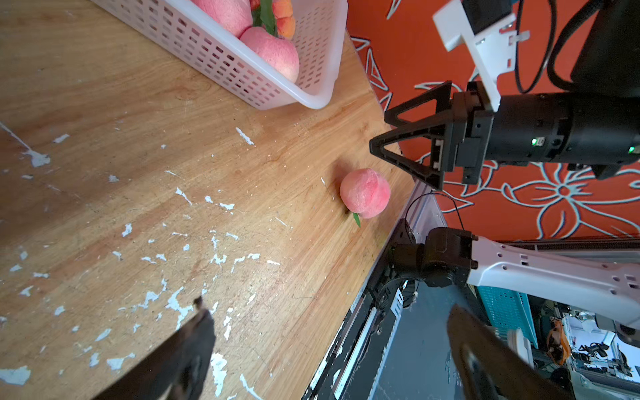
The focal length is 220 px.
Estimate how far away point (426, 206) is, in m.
0.634
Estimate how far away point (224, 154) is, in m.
0.270
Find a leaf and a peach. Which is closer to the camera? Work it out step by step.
Leaf: at (267, 17), depth ≈ 25.5 cm
Peach: at (365, 190), depth ≈ 34.8 cm
Compare the depths: 25.5 < 34.8
Closer: leaf
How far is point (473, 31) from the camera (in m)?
0.167
